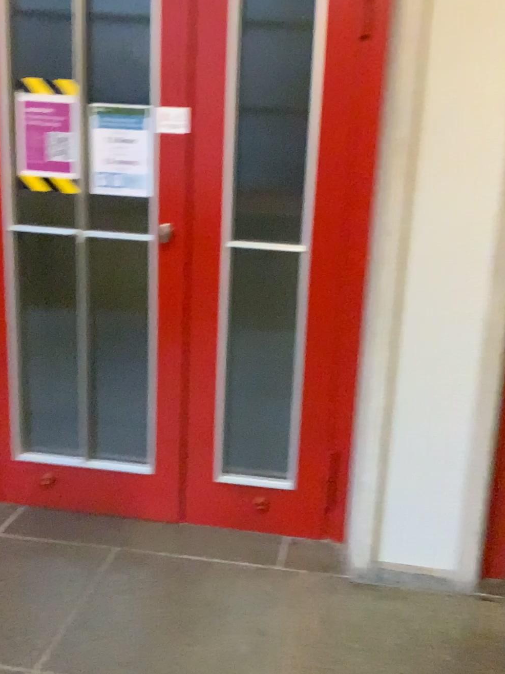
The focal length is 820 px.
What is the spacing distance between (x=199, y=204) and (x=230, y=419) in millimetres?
773

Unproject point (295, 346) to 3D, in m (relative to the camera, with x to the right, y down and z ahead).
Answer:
(0.15, 0.03, 2.86)

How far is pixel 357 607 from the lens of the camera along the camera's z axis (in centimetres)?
258

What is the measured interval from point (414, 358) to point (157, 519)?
1.18 m

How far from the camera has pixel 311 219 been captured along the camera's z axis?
2733 mm

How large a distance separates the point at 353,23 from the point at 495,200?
2.35 feet

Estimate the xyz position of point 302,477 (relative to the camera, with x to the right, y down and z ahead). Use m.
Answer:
(0.18, 0.51, 2.95)

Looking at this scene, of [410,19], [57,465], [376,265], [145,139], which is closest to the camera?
[410,19]

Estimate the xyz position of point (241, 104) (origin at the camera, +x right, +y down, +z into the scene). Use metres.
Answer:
(-0.04, -0.76, 2.71)

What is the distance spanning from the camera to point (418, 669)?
2290mm

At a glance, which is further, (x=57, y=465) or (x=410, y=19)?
(x=57, y=465)

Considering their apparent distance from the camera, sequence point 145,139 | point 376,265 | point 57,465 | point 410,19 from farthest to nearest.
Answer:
point 57,465
point 145,139
point 376,265
point 410,19

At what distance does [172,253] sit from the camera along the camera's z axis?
9.35 ft

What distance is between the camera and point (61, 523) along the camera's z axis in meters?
3.06

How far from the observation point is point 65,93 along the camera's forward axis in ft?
9.22

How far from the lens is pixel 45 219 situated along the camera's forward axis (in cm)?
292

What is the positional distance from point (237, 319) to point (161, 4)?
1055 mm

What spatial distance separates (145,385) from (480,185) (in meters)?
1.34

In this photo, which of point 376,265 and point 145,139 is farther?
point 145,139

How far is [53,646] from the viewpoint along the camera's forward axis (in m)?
2.31

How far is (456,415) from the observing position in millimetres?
2595

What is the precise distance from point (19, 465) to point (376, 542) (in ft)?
4.56

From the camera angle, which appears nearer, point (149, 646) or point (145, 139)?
point (149, 646)
